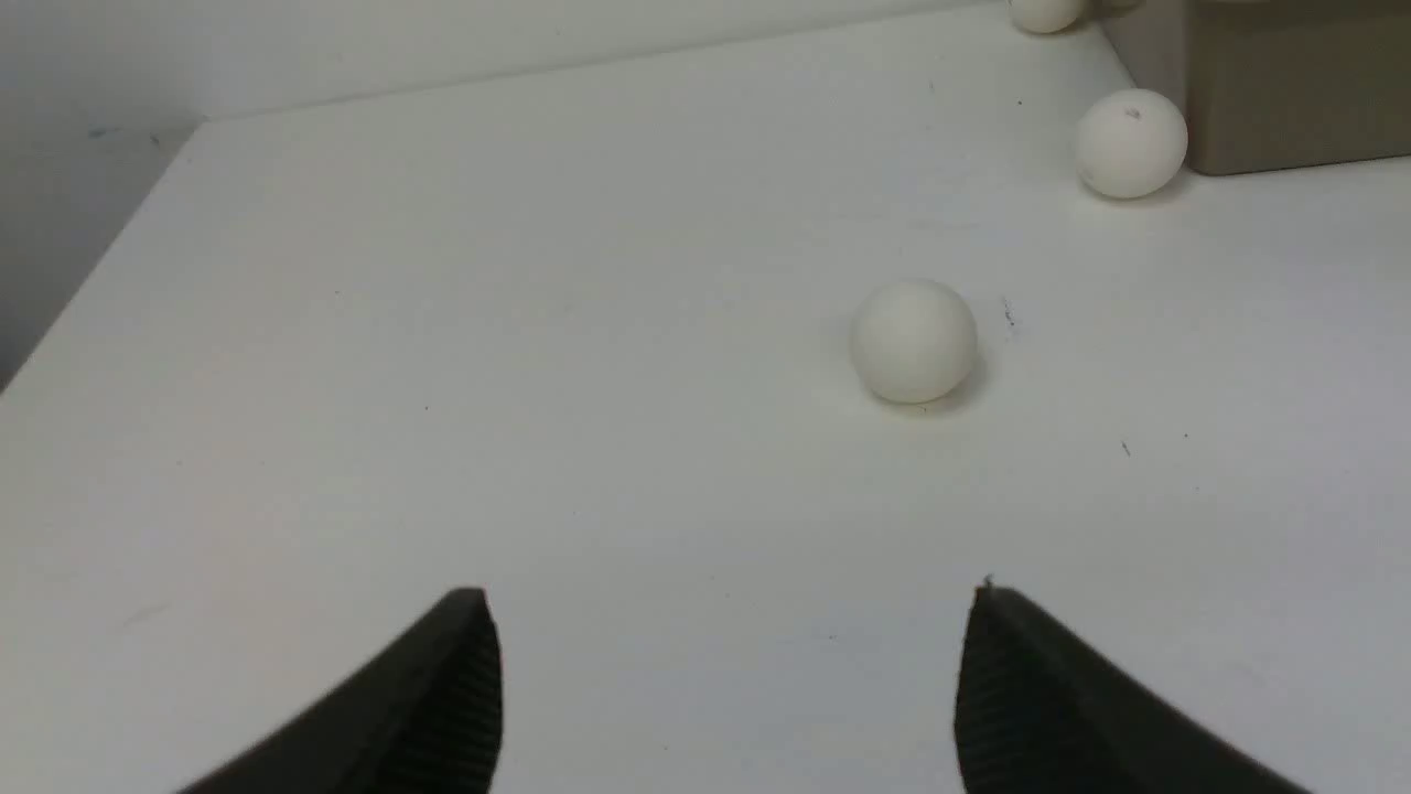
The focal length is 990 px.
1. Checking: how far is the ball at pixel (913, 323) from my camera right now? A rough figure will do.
Around 306 mm.
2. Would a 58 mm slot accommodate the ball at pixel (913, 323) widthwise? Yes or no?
Yes.
